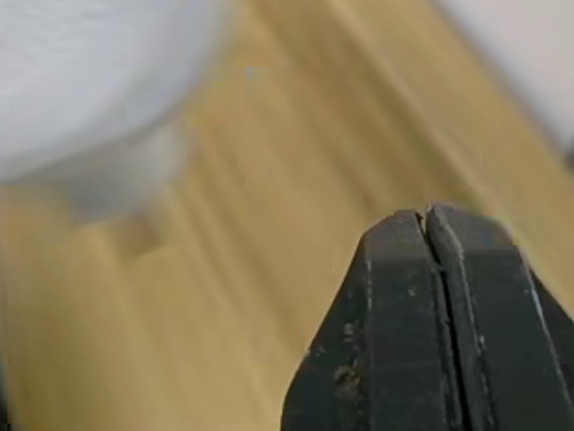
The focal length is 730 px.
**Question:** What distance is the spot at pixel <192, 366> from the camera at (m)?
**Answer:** 0.350 m.

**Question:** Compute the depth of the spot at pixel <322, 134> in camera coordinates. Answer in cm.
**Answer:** 41.7 cm.

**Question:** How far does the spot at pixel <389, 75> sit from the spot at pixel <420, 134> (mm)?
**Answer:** 50 mm.

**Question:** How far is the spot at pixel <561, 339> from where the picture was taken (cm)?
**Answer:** 6.9 cm.

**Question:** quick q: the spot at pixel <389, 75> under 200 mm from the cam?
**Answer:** Nope.

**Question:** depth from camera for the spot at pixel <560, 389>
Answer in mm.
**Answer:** 62 mm.

